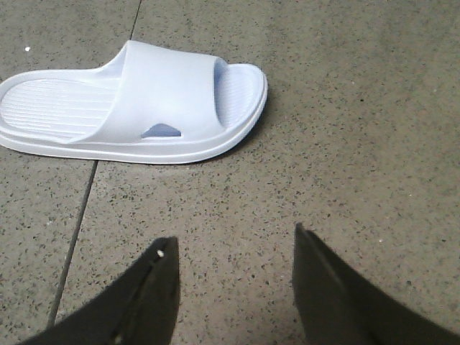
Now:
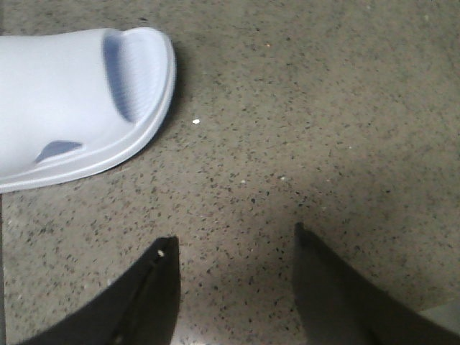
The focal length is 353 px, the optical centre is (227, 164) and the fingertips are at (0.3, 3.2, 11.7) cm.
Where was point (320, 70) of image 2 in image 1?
[388, 128]
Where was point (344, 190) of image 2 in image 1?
[402, 230]
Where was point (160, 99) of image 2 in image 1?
[250, 115]
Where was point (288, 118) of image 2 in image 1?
[355, 159]
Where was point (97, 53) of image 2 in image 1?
[208, 70]
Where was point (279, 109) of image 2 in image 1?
[348, 150]
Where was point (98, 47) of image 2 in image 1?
[210, 67]
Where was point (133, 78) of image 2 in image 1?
[229, 99]
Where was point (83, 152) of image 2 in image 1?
[180, 139]
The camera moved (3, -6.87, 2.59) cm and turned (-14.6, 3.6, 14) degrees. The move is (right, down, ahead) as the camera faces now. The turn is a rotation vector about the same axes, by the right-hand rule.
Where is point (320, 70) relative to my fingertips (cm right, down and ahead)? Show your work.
Match in image 1: (388, 128)
Lens distortion: small
Corrected for the turn = (388, 128) rotated by (14.6, -3.6, -14) degrees = (348, -3)
Parallax in y = -3 - 70 = -73 px
Pixels from centre = -3 - 164 = -167 px
Depth = (focal length × move down - pixels from centre × move ahead) / parallax = (353 × (-6.87) - (-167) × 2.59) / (-73) = (-2425.11 - (-432.53)) / (-73) = -1992.58 / (-73) = 27.3 cm
Right of the camera ≈ 7.1 cm
Down from the camera ≈ -7.2 cm
Offset = (right, down, depth) - fingertips = (7.1, -7.2, 27.3) - (0.3, 3.2, 11.7) = (6.8, -10.4, 15.6) cm
Between the fingers? no
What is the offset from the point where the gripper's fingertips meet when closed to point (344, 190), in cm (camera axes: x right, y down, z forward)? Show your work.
Match in image 1: (402, 230)
Lens distortion: small
Corrected for the turn = (402, 230) rotated by (14.6, -3.6, -14) degrees = (375, 99)
Parallax in y = 99 - 190 = -91 px
Pixels from centre = 99 - 164 = -65 px
Depth = (focal length × move down - pixels from centre × move ahead) / parallax = (353 × (-6.87) - (-65) × 2.59) / (-91) = (-2425.11 - (-168.35)) / (-91) = -2256.76 / (-91) = 24.8 cm
Right of the camera = (x - centre x) × depth / focal length = (344 - 227) × 24.8 / 353 = 8.2 cm
Down from the camera = (y - centre y) × depth / focal length = (190 - 164) × 24.8 / 353 = 1.8 cm
Offset = (right, down, depth) - fingertips = (8.2, 1.8, 24.8) - (0.3, 3.2, 11.7) = (7.9, -1.4, 13.1) cm
Between the fingers? no
